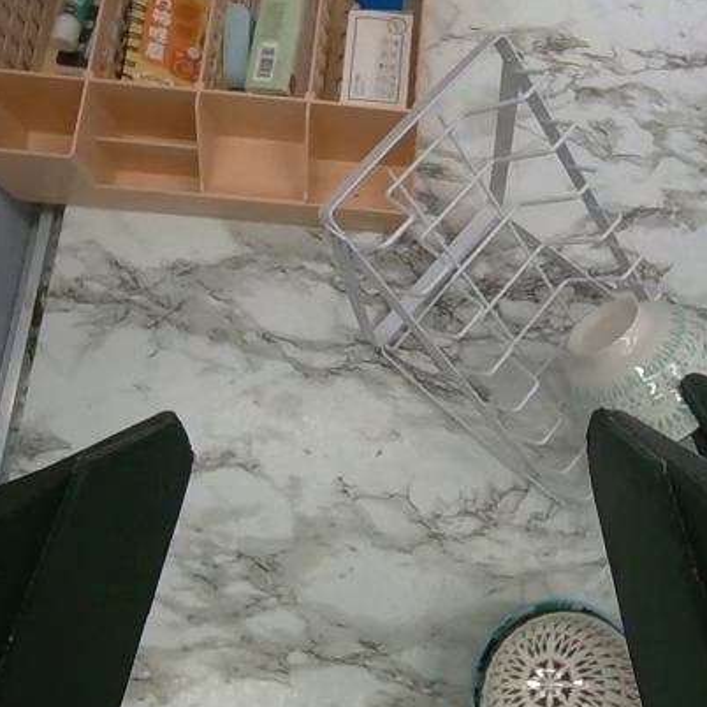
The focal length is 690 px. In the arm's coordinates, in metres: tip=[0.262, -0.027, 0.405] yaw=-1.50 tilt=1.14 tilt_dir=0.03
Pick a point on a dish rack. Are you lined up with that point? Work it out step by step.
Dish rack: pixel (503, 252)
Going straight down, the gripper lands at: (369, 499)
Offset right in the picture ~ 0.111 m
Offset up in the picture ~ 0.202 m
Picture right, in the arm's axes = (cos(yaw), sin(yaw)) = (cos(-1.50), sin(-1.50)) = (0.071, -0.997)
Picture up, in the arm's axes = (-sin(yaw), cos(yaw)) = (0.997, 0.071)
Move = offset right * picture right + offset up * picture up = 0.111 * (0.071, -0.997) + 0.202 * (0.997, 0.071) = (0.209, -0.096) m
Goal = tip + move = (0.262, -0.027) + (0.209, -0.096) = (0.471, -0.123) m
Length of the move = sqrt(0.209**2 + (-0.096)**2) = 0.230 m
Lined up (within 0.02 m)? 0.230 >= 0.02, so no
